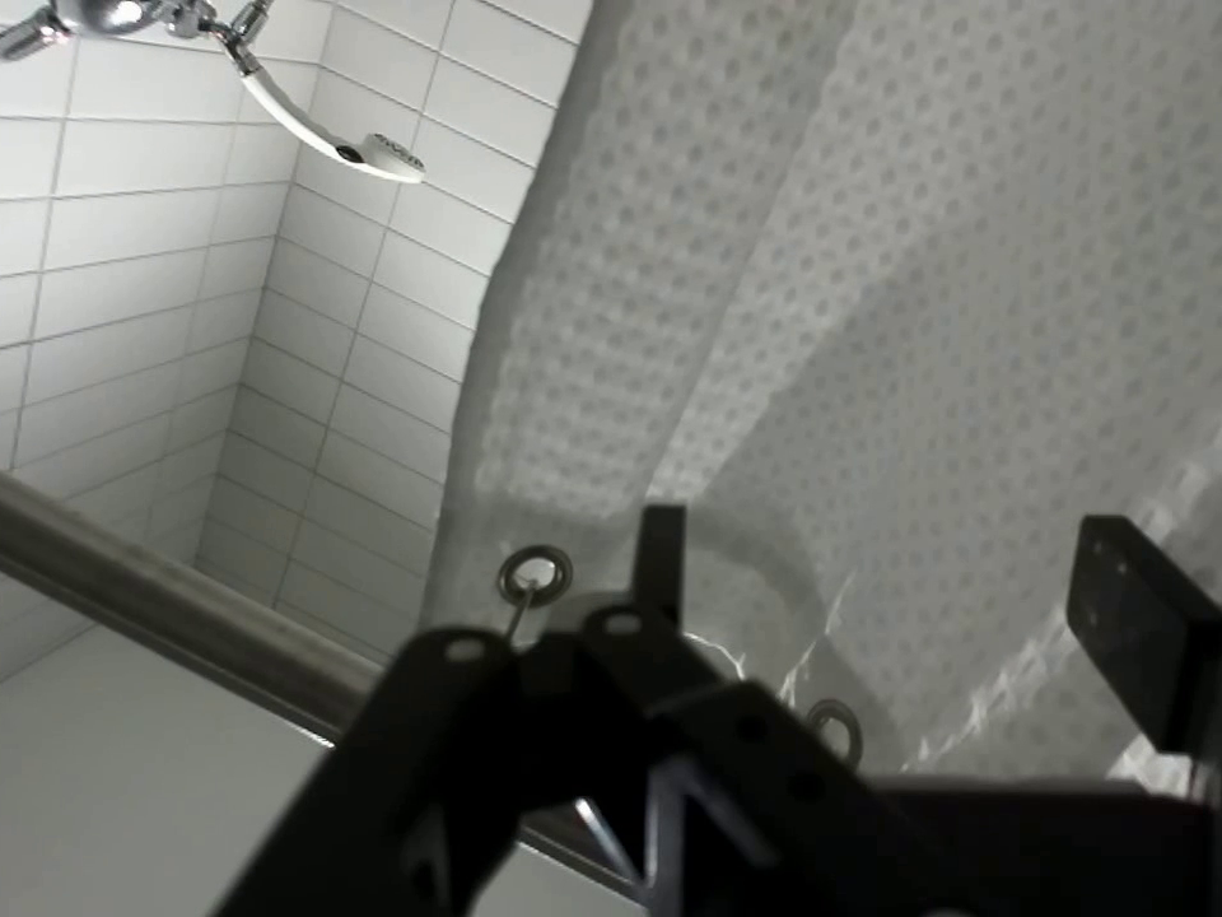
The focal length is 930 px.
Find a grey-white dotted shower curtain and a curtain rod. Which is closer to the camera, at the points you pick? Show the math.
Grey-white dotted shower curtain: at (918, 330), depth: about 24.0 cm
Curtain rod: at (130, 575), depth: about 27.7 cm
Compare the depths: 24.0 < 27.7
Closer: grey-white dotted shower curtain
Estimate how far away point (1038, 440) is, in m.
0.214
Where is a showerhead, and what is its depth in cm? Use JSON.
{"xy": [391, 154], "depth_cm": 99.6}
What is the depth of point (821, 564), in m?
0.254
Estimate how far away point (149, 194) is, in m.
0.973
